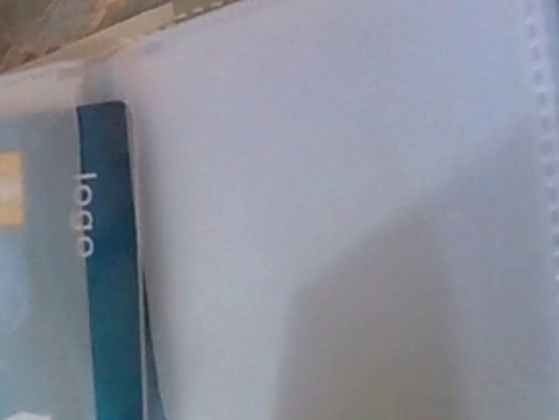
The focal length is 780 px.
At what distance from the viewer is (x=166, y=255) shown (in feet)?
0.33

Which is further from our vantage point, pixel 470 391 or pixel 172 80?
pixel 172 80

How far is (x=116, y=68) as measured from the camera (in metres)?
0.10

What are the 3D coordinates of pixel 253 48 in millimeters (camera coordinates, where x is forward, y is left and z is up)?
(91, 3, 19)

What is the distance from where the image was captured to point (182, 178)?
0.10 meters

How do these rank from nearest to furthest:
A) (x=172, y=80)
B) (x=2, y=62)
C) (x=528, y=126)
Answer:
(x=528, y=126), (x=172, y=80), (x=2, y=62)

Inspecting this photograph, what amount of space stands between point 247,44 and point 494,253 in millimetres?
37

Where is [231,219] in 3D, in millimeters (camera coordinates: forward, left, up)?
(93, 6, -1)

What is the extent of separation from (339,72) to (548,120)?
2.3 centimetres

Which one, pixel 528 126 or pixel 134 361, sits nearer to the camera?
pixel 528 126

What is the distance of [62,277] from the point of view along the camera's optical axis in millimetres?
108

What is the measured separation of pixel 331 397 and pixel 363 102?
33mm

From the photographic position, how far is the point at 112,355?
0.340 feet

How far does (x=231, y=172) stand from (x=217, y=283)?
0.54 inches

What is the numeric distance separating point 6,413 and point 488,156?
0.269 ft

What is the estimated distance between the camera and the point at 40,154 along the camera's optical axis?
11.0cm

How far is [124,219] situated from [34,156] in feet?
0.06

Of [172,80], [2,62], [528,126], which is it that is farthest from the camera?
[2,62]

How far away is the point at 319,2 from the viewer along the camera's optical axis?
8.6 cm

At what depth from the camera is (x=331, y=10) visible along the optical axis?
0.280 ft

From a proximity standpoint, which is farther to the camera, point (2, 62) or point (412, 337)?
point (2, 62)

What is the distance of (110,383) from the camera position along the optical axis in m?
0.10

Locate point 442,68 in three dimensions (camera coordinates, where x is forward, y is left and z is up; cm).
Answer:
(7.9, -1.6, 1.4)
